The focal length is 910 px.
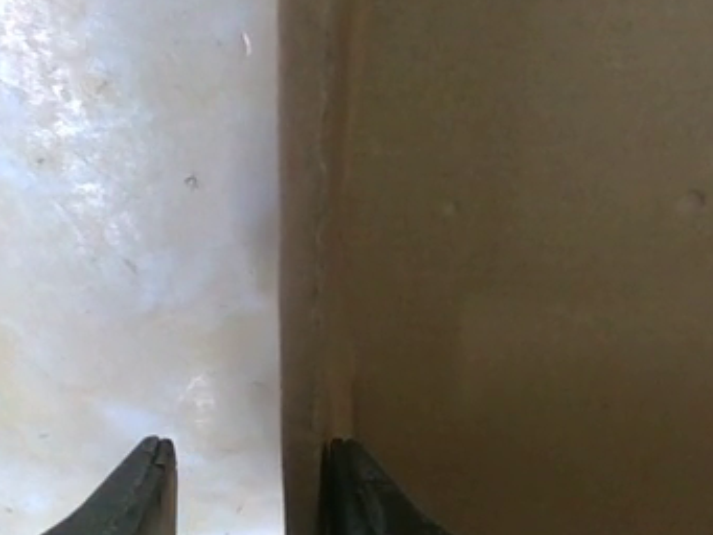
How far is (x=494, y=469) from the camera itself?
0.665 ft

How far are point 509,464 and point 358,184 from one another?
0.265 ft

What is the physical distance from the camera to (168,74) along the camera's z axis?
5.68 inches

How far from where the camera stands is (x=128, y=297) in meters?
0.173

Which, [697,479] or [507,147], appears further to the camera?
[697,479]

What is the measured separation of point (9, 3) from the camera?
0.136 m

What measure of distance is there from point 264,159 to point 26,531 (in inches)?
5.07

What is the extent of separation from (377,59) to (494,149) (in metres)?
0.025

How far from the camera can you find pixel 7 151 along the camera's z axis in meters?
0.152

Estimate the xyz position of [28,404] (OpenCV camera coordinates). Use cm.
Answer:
(-7.3, 3.0, 19.1)

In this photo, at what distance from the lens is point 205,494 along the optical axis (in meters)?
0.211

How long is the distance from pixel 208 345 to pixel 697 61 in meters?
0.100

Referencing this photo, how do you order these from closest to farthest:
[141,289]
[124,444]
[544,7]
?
1. [544,7]
2. [141,289]
3. [124,444]

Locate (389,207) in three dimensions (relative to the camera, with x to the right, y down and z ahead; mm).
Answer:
(5, -10, 159)

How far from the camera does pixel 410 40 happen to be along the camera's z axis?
0.141m

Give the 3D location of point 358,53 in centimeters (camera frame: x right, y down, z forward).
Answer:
(0.0, -3.2, 14.2)

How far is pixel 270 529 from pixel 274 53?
0.414 ft

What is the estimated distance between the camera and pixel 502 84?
5.72 inches

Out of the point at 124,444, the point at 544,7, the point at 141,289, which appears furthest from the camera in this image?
the point at 124,444

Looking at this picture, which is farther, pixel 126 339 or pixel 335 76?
pixel 126 339

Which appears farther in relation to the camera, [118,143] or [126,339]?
[126,339]

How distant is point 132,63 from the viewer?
0.469 ft

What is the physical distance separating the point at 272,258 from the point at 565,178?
5.3cm
